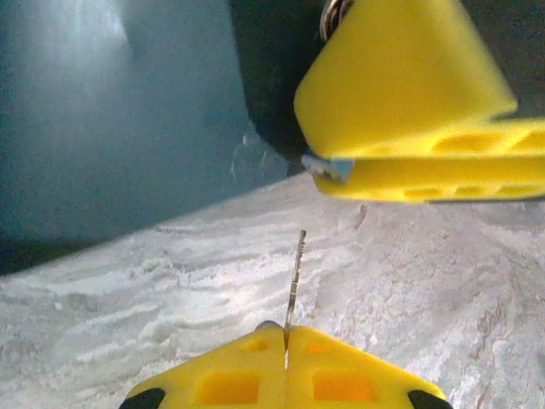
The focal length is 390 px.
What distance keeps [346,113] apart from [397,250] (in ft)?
0.648

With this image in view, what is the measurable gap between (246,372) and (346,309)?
0.472 ft

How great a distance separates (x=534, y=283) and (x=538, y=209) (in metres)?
0.137

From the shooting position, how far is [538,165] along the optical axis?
80 millimetres

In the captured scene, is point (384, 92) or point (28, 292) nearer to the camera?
point (384, 92)

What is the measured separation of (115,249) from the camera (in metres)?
0.154

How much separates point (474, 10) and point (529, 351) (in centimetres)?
30.9

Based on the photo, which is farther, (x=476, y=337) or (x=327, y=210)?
(x=476, y=337)

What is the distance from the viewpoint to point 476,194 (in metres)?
0.093

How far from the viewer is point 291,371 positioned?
6.9 centimetres

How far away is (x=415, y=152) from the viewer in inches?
2.78

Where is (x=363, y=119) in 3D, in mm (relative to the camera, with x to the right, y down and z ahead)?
(17, -16, 73)

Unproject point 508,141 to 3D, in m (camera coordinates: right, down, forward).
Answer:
(0.039, -0.010, 0.063)

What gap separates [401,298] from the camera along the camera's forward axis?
9.20 inches

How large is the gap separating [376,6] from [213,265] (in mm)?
131

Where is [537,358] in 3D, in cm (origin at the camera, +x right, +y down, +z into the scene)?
(19.9, 11.6, 28.5)

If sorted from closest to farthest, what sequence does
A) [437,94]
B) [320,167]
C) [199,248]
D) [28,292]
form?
[437,94], [320,167], [28,292], [199,248]

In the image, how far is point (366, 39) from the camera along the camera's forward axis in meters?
0.071

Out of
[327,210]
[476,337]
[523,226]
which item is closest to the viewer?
[327,210]

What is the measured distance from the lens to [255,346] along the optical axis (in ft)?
0.266

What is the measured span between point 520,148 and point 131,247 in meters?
0.139

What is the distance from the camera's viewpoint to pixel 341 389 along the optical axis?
7.2 cm

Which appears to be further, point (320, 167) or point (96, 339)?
point (96, 339)
